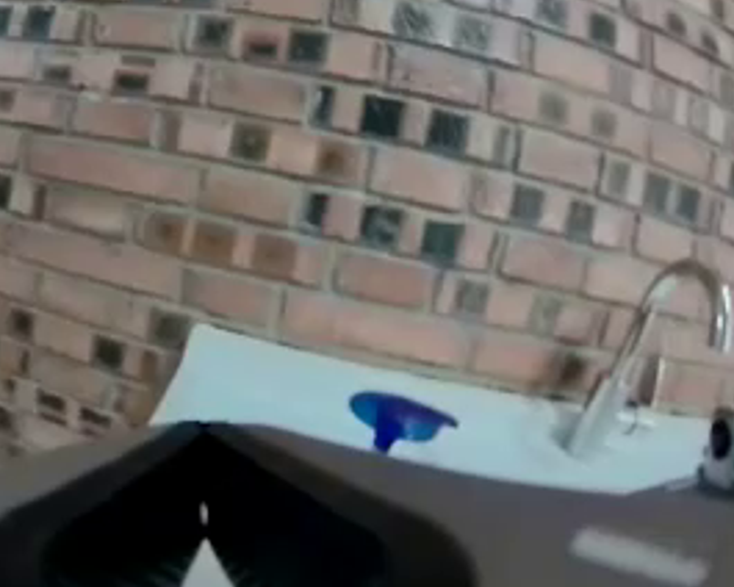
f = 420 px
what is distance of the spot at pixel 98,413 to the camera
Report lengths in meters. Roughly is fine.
roughly 0.48 meters
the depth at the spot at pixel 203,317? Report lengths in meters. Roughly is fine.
roughly 0.47 meters
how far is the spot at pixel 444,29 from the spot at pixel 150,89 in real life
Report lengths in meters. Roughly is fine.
roughly 0.35 meters
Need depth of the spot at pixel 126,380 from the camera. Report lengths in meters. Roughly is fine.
roughly 0.47 meters
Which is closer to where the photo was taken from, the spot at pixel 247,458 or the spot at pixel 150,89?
the spot at pixel 247,458
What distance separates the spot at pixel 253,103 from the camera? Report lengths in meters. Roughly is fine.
roughly 0.42 meters
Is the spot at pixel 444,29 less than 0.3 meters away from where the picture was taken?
nope
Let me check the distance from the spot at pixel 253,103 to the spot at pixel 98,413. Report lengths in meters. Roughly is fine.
roughly 0.46 meters
